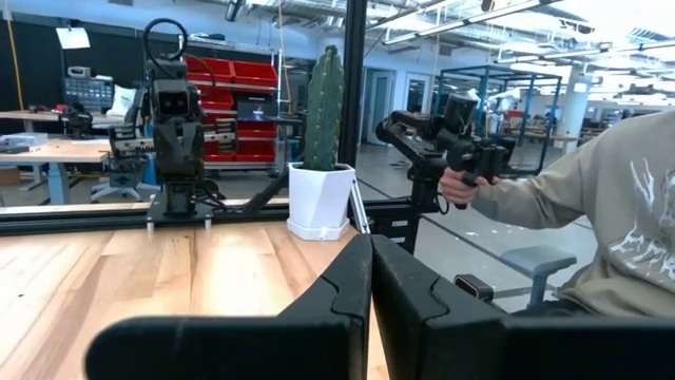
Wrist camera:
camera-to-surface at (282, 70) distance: 4.65 meters
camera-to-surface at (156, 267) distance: 0.53 meters
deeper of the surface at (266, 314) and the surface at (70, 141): the surface at (70, 141)
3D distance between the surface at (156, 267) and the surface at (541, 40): 6.46 meters
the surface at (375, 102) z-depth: 5.55 meters
